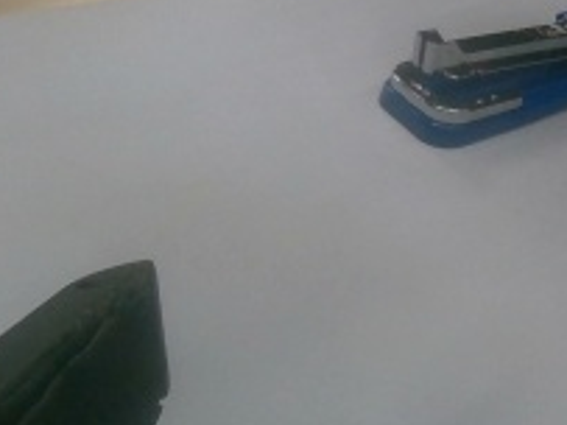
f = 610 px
1. Could you estimate how far the surface at [258, 216] is from the camera, in centimetres? Tell me briefly.
Around 23.8 cm.
2. Depth of the surface at [451, 79] minus depth of the surface at [529, 345], in centimetres? Answer in a sentence.
I'd say 8.6 cm.
3. Say the depth of the surface at [358, 420]. Measure in centimetres. Tell me briefly.
Roughly 16.9 cm.
4. depth from camera for the surface at [171, 342]
Measure in centimetres. Answer in a sentence.
The depth is 19.3 cm.
